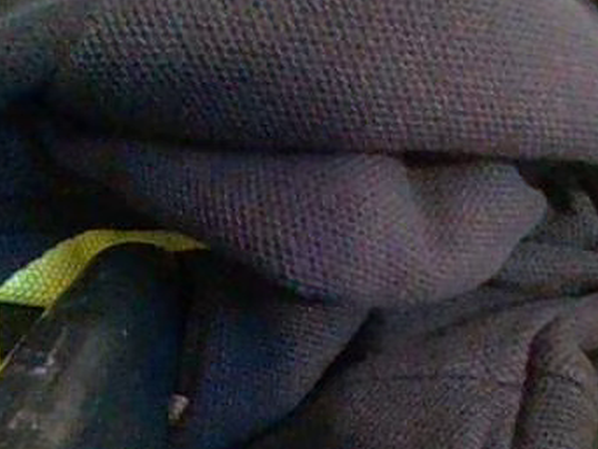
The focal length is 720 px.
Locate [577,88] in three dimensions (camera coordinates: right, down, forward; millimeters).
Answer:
(29, -14, 71)

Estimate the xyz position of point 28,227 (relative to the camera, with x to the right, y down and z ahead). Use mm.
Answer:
(-35, 0, 96)

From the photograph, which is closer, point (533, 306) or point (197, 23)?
point (197, 23)

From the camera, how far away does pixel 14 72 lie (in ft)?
0.235

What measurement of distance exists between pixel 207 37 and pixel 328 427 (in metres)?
0.046

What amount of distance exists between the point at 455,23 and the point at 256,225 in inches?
1.04

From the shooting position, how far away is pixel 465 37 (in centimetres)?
6.6

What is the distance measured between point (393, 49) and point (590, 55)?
24 mm

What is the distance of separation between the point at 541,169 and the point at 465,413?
3.0 centimetres

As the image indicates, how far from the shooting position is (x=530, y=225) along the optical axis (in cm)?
8.1

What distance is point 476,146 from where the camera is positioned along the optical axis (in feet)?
0.230

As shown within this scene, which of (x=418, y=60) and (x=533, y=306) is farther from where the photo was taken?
(x=533, y=306)

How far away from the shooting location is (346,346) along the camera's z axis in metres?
0.088

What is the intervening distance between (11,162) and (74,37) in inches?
1.02

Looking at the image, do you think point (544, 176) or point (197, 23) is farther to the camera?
point (544, 176)

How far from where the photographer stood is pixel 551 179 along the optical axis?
0.301 feet

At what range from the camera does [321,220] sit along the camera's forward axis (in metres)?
0.068

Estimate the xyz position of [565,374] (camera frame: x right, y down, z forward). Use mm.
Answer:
(30, 17, 77)

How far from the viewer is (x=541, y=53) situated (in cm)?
6.9

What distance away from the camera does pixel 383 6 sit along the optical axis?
0.211ft
